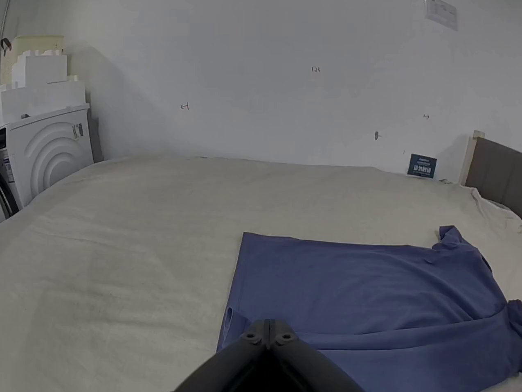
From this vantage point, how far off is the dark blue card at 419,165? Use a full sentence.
Seen from the camera, the dark blue card at 419,165 lies at a depth of 1077 millimetres.

